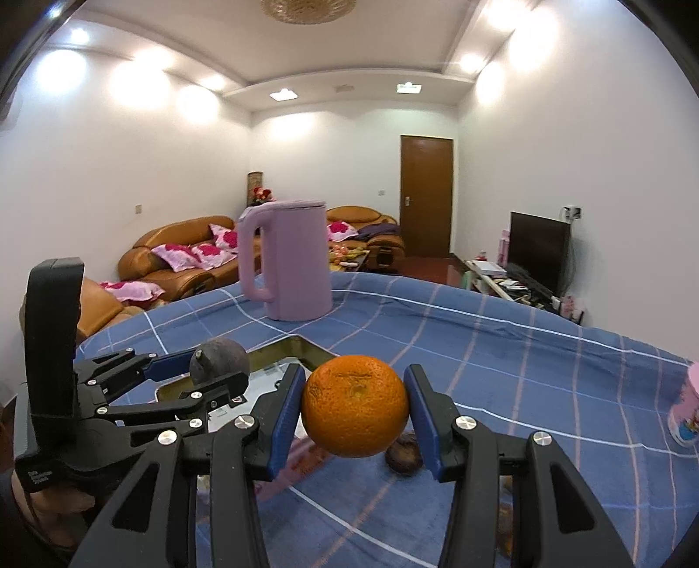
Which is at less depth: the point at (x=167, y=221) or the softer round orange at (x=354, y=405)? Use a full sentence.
In the comparison between the point at (x=167, y=221) and the softer round orange at (x=354, y=405), the closer to the camera is the softer round orange at (x=354, y=405).
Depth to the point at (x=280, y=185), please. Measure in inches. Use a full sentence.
The point at (x=280, y=185) lies at roughly 164.7in from the camera.
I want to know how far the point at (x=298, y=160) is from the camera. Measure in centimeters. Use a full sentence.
Relative to the camera, the point at (x=298, y=160) sits at a depth of 401.6cm.
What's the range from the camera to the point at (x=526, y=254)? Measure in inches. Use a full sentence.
From the lens, the point at (x=526, y=254) is about 63.9in away.
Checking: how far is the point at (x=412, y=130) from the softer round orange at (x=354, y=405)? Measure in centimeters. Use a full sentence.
The real-world distance between the point at (x=412, y=130) and the softer round orange at (x=354, y=405) is approximately 465.6cm.
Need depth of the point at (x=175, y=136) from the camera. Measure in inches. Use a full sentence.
The point at (x=175, y=136) lies at roughly 89.1in from the camera.
